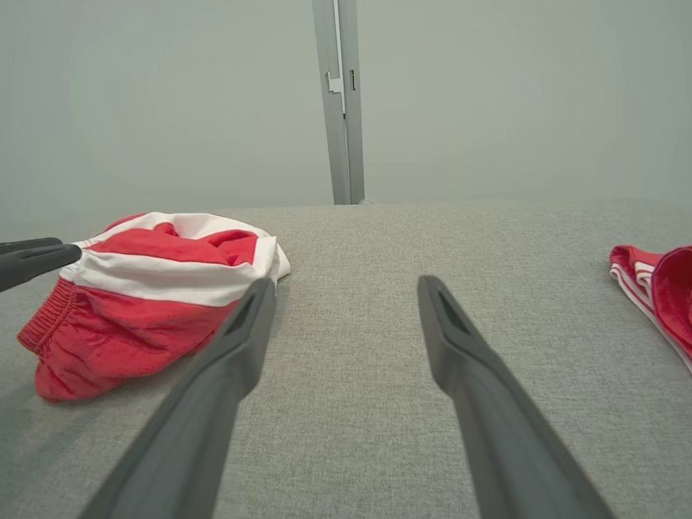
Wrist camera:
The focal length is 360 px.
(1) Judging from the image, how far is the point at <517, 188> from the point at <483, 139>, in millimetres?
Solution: approx 130 mm
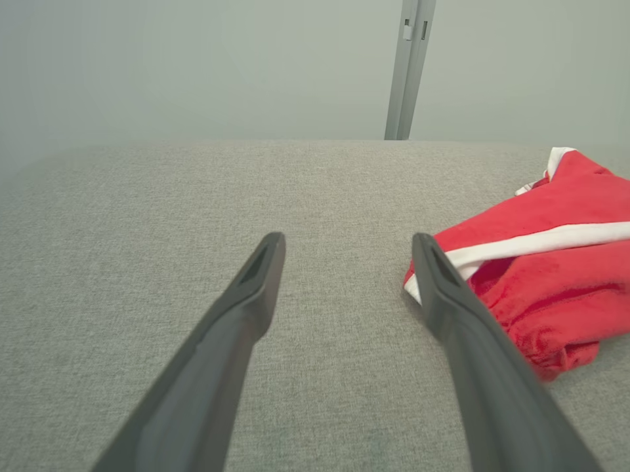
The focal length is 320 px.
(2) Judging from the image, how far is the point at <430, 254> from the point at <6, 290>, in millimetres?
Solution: approx 288 mm
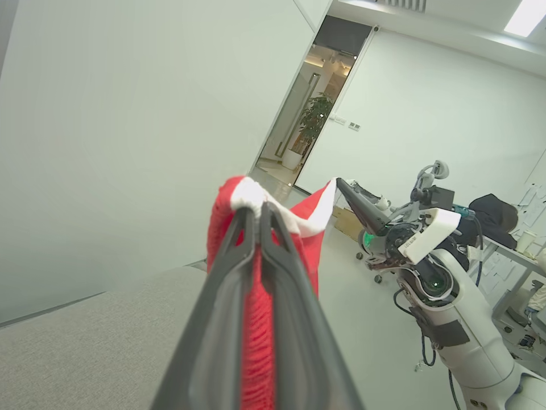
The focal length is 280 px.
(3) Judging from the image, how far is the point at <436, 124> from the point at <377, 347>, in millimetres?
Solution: approx 2884 mm
